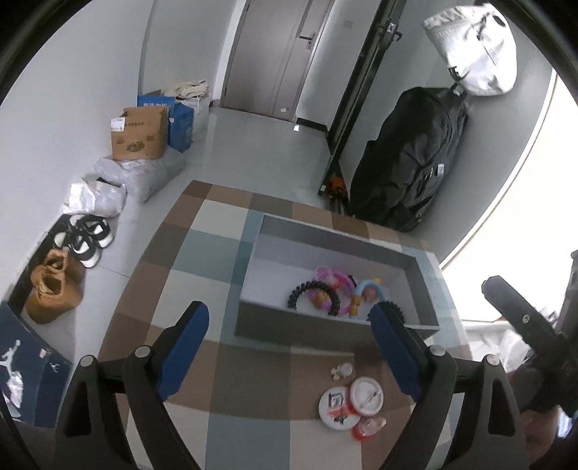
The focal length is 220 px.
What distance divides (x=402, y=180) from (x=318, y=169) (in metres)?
1.092

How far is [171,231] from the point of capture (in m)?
0.236

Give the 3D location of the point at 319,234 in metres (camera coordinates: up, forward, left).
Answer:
(0.012, 0.218, -0.031)

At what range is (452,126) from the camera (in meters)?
0.339

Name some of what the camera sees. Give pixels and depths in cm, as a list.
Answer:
- black backpack [408, 159]: 43.0 cm
- table [202, 253]: 23.0 cm
- grey open box [318, 231]: 21.6 cm
- small pale earring [341, 371]: 17.2 cm

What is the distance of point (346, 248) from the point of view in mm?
229

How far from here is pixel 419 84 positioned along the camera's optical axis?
574 millimetres

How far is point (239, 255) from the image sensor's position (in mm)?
243

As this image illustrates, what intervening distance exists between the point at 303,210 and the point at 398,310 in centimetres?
20.0

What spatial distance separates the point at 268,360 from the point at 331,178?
1190mm

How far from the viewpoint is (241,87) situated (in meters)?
1.911

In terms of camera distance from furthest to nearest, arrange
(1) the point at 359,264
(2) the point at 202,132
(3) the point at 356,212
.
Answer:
(2) the point at 202,132
(3) the point at 356,212
(1) the point at 359,264

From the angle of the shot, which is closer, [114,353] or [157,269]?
[114,353]

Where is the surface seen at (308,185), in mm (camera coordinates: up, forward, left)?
(363, 1284, -120)

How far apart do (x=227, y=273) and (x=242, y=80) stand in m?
2.456

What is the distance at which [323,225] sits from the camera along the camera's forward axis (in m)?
0.327

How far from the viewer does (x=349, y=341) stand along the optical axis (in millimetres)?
173

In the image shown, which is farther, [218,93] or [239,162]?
[218,93]
